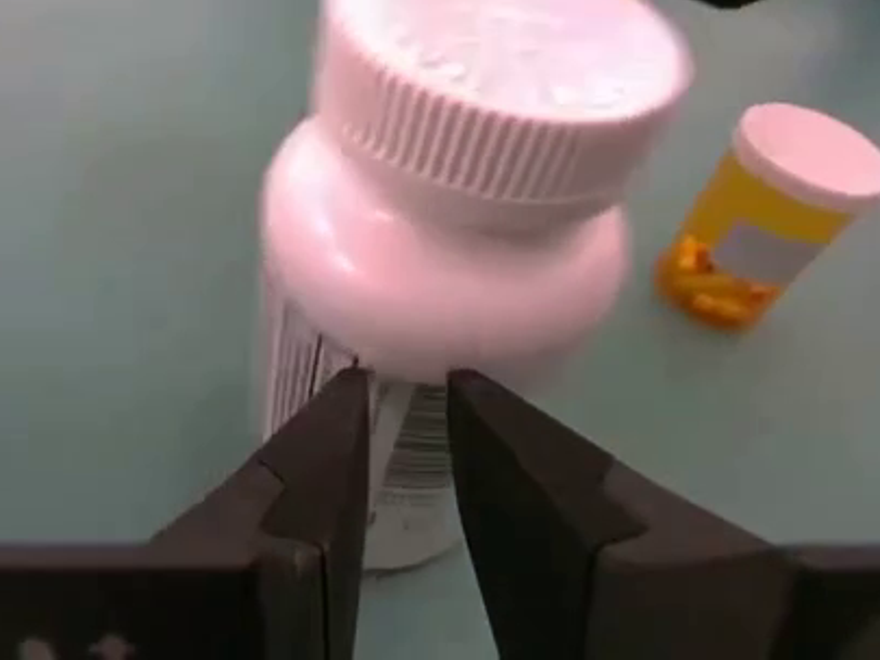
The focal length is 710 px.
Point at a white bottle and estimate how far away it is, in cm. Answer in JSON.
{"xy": [503, 81], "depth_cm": 8.6}
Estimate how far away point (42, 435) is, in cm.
18.7
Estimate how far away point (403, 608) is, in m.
0.17
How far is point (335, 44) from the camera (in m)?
0.09
